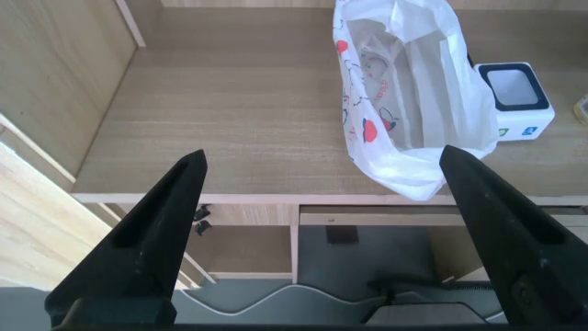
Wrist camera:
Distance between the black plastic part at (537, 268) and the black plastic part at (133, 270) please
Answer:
3.9 inches
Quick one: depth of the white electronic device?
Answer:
17.5 inches
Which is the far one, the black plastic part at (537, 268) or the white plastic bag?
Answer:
the white plastic bag
